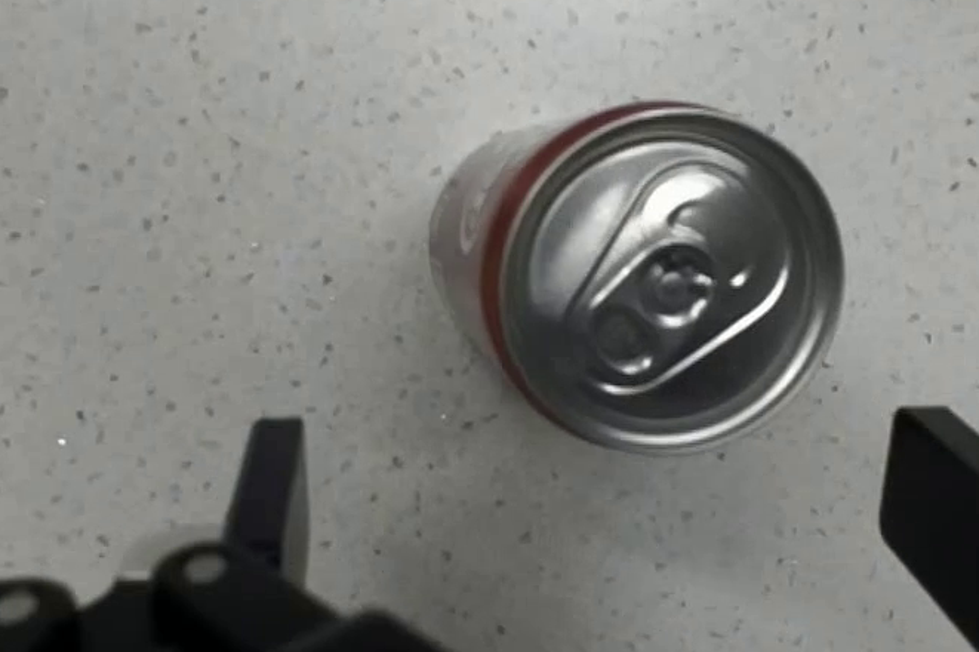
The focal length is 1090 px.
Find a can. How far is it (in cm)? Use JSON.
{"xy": [637, 251], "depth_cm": 16.9}
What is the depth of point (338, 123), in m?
0.269
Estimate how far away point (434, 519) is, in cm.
28.5
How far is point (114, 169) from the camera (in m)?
0.266
